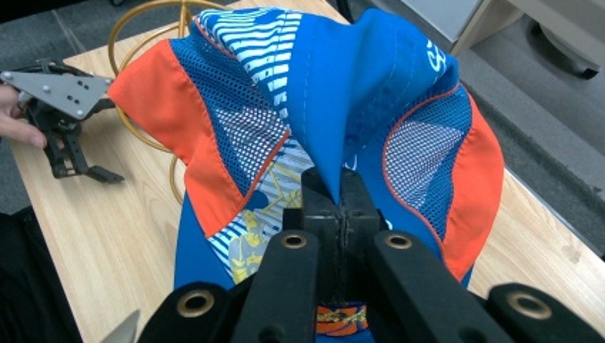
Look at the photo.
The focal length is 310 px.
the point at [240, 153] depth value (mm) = 133
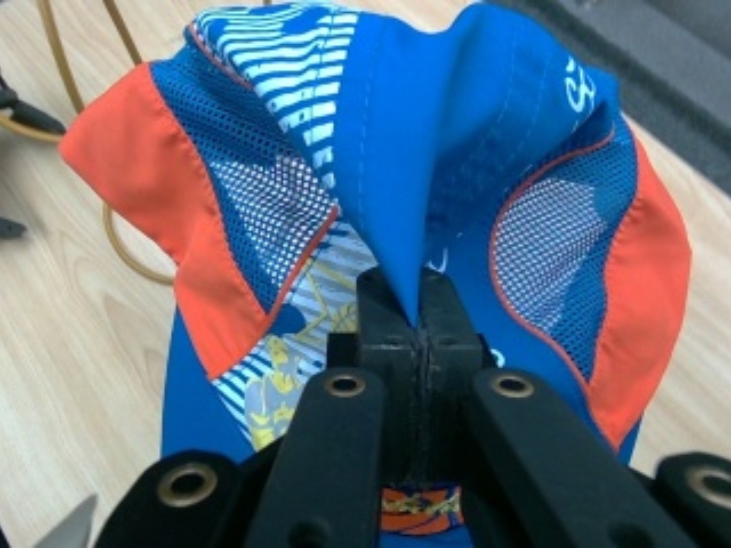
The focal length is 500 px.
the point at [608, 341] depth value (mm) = 133
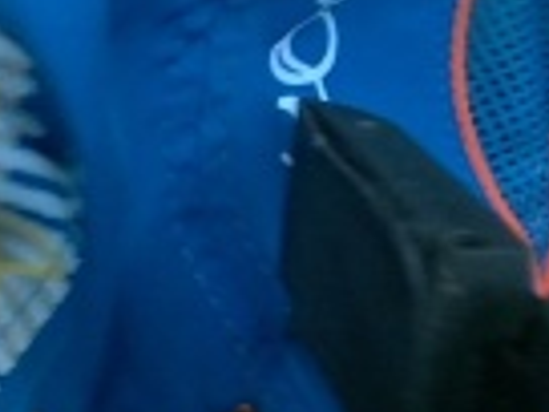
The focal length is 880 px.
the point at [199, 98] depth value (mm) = 98
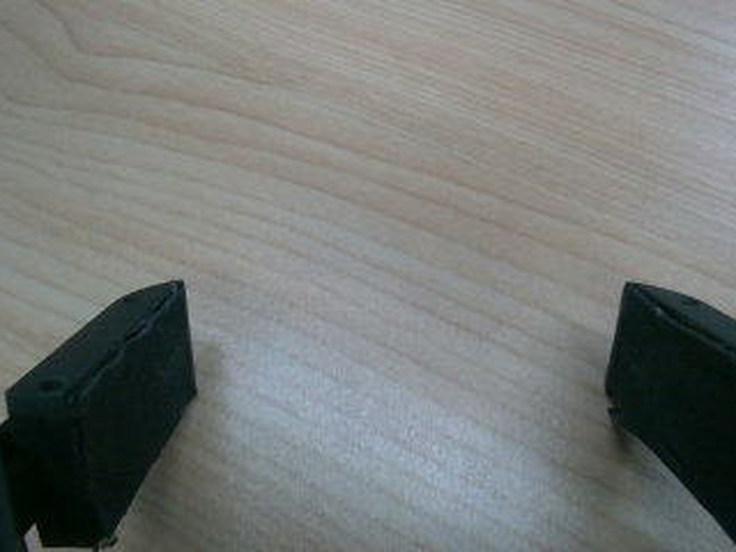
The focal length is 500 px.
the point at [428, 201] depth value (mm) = 122
